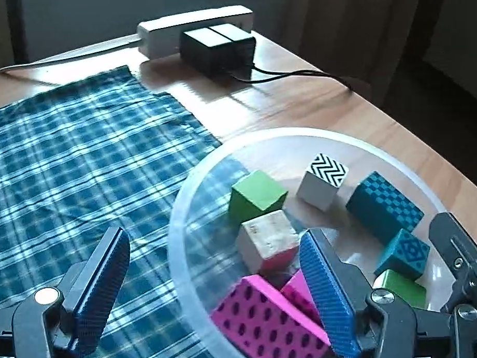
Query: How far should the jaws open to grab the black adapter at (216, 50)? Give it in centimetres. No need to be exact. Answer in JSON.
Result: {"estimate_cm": 10}
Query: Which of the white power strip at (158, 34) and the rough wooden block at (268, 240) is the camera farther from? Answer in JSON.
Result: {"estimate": "white power strip"}
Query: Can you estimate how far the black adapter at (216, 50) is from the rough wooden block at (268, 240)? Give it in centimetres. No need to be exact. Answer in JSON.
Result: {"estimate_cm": 25}
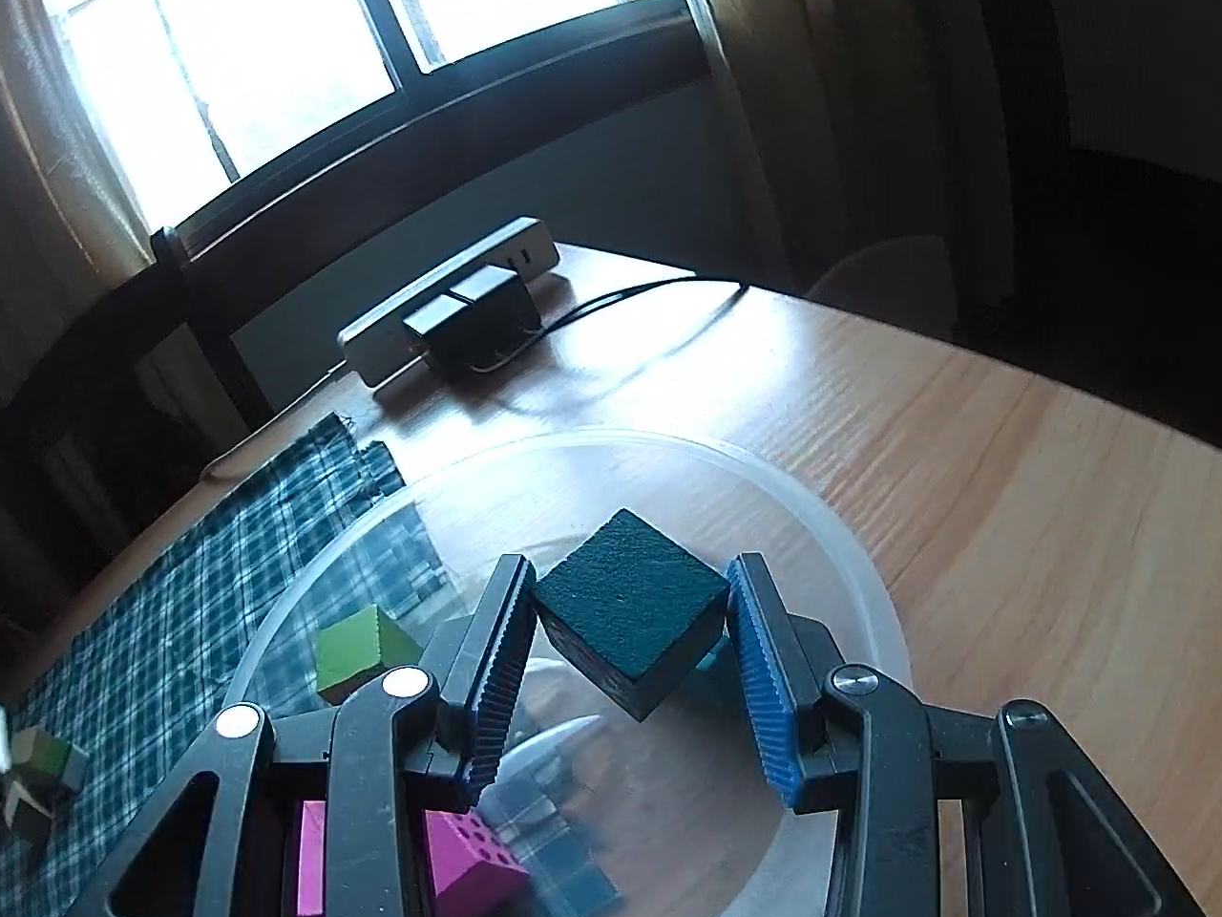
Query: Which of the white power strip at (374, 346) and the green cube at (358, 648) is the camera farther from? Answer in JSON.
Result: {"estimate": "white power strip"}
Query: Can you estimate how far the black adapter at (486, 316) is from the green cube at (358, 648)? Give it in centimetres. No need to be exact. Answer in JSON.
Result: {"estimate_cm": 25}
